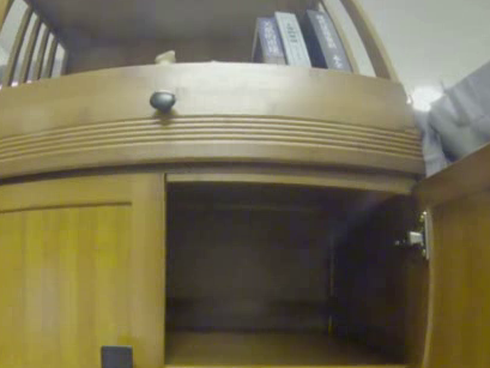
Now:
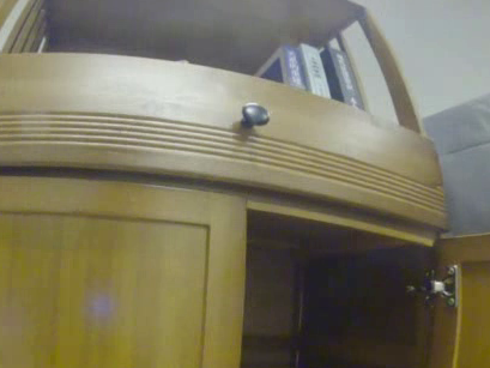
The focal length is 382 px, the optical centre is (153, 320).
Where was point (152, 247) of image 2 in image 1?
[87, 227]
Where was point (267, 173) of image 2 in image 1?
[183, 147]
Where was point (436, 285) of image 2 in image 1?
[413, 236]
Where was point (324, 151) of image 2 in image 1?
[252, 116]
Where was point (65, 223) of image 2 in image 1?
[24, 219]
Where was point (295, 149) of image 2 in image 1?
[218, 120]
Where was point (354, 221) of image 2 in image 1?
[293, 177]
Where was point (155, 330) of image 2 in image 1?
[95, 294]
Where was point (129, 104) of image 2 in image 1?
[64, 116]
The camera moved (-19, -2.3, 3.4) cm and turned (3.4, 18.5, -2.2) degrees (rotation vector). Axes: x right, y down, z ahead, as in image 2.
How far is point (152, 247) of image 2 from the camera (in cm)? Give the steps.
Same point in image 1: (87, 227)
Lens distortion: too large to triangulate
Depth ≈ 33.1 cm
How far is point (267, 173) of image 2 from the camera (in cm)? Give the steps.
Same point in image 1: (183, 147)
Lens distortion: too large to triangulate
Depth ≈ 34.2 cm
